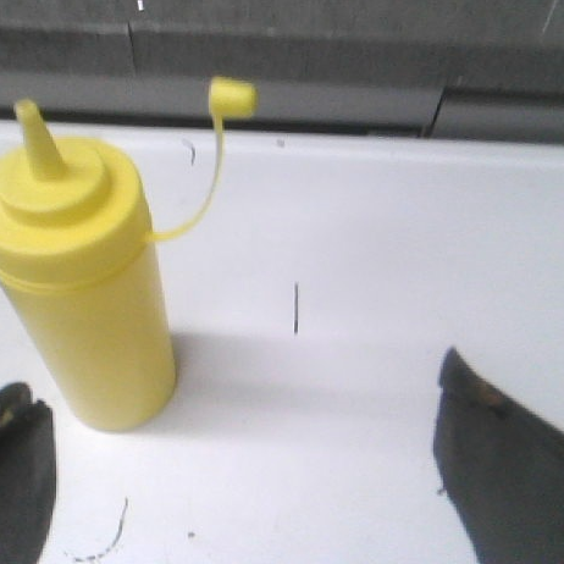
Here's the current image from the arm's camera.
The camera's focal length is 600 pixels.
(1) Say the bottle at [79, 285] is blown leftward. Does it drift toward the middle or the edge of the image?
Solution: The edge
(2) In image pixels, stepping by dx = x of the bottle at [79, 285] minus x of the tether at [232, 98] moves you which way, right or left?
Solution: Left
